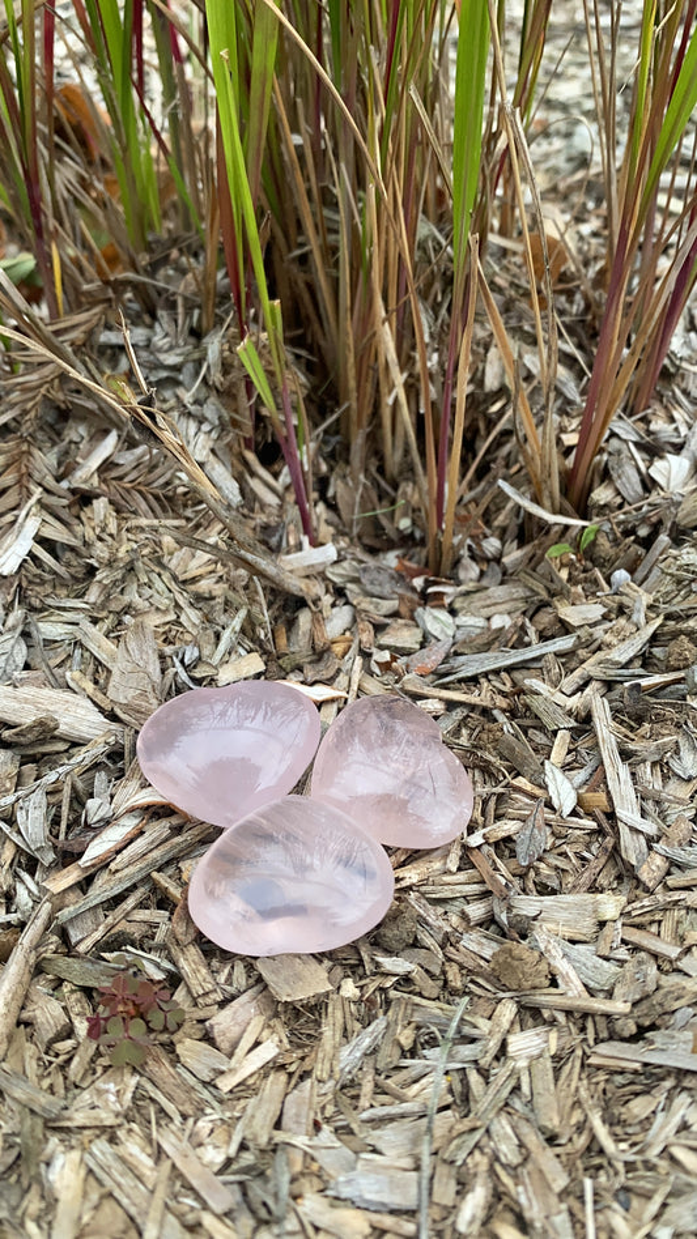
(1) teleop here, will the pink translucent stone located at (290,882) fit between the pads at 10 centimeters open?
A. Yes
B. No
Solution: A
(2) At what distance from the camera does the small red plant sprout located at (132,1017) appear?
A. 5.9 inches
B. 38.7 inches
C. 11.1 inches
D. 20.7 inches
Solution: C
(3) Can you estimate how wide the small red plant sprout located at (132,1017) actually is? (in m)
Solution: 0.018 meters
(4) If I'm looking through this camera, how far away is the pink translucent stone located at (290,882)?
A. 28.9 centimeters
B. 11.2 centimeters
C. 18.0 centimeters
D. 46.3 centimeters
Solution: A
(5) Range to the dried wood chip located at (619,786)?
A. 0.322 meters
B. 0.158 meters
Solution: A
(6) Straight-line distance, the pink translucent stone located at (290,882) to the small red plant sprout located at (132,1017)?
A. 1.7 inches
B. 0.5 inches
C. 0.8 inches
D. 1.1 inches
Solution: A
